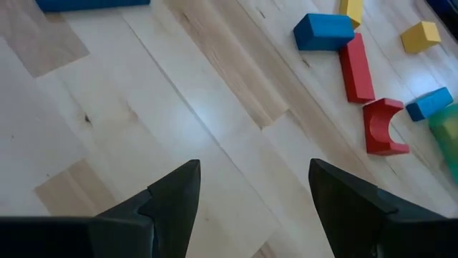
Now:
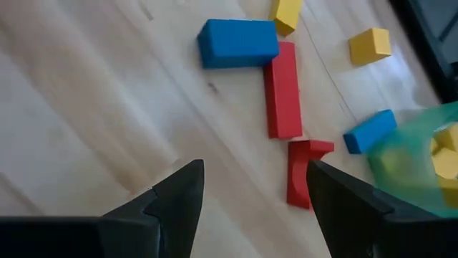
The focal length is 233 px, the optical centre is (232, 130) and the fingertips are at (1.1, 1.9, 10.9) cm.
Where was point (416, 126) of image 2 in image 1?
out of view
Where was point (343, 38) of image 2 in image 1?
[396, 34]
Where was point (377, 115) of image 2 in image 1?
[435, 91]
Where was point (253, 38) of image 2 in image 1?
[337, 25]
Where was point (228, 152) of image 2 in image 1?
[320, 109]
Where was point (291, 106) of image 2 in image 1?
[364, 77]
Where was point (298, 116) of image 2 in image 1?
[370, 84]
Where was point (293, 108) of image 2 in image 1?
[366, 78]
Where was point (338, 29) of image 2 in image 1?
[391, 27]
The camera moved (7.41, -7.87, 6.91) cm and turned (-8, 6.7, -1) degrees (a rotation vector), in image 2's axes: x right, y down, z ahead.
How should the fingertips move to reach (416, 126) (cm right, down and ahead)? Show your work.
Same point in image 1: out of view, so can't triangulate
Estimated depth ≈ 27.3 cm
Right of the camera ≈ 21.9 cm
Down from the camera ≈ -0.5 cm
From the fingertips = (right, down, depth) − fingertips = (21.9, -0.5, 27.3) − (1.1, 1.9, 10.9) = (20.8, -2.4, 16.4) cm
Would closing now pinch that exact spot? no
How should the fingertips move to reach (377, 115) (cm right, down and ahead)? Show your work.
Same point in image 1: (435, 91)
Lens distortion: small
Corrected for the turn = (435, 91) rotated by (8, -6.7, 1) degrees = (397, 65)
Disparity in y = 65 − 115 = -50 px
Pixels from centre = 65 − 130 = -65 px
Depth = (focal length × move down − pixels from centre × move ahead) ÷ disparity = (233 × (-7.87) − (-65) × 6.91) ÷ (-50) = (-1833.71 − (-449.15)) ÷ (-50) = -1384.56 ÷ (-50) = 27.7 cm
Right of the camera ≈ 17.5 cm
Down from the camera ≈ -1.8 cm
From the fingertips = (right, down, depth) − fingertips = (17.5, -1.8, 27.7) − (1.1, 1.9, 10.9) = (16.4, -3.7, 16.8) cm
Would closing now pinch that exact spot? no
